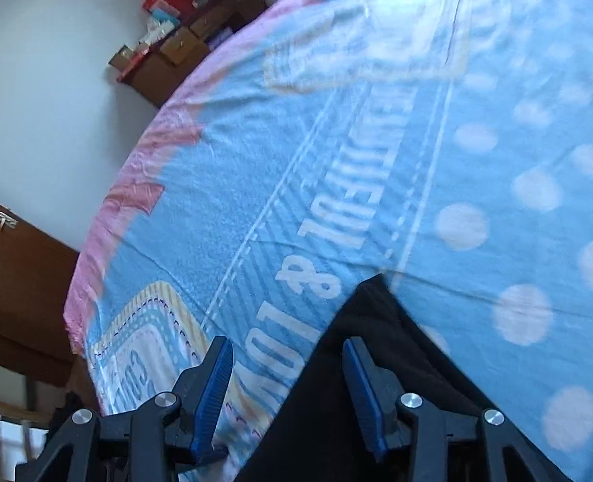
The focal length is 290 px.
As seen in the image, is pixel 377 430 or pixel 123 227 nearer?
pixel 377 430

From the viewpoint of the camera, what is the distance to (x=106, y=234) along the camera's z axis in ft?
1.395

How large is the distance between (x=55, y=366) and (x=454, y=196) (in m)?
2.362

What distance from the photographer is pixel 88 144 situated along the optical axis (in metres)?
1.556

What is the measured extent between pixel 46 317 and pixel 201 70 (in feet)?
6.048

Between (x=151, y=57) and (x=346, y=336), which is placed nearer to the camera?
(x=346, y=336)

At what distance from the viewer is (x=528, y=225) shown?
0.120 metres

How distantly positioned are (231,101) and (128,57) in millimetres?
1858

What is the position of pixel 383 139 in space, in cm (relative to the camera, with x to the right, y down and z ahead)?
(6.6, -7.8, 20.7)

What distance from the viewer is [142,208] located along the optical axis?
387 millimetres

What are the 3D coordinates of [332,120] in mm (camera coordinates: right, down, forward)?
(34, -110, 250)

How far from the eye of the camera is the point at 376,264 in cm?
16.1

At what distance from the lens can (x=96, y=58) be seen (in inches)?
55.91

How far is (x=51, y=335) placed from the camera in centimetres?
135.9

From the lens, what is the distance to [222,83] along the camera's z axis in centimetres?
44.4

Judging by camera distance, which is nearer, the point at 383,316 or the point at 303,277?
the point at 383,316

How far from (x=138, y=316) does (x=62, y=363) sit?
2.049m

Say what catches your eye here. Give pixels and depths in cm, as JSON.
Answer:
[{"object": "pants", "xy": [330, 416], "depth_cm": 12.3}]
